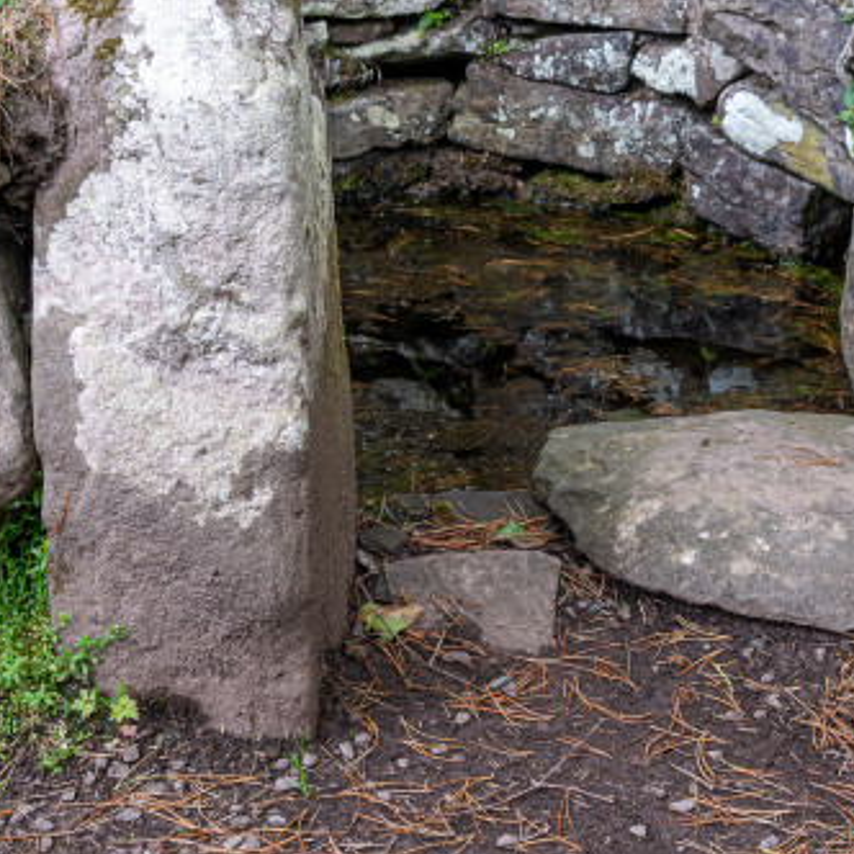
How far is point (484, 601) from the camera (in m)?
2.891
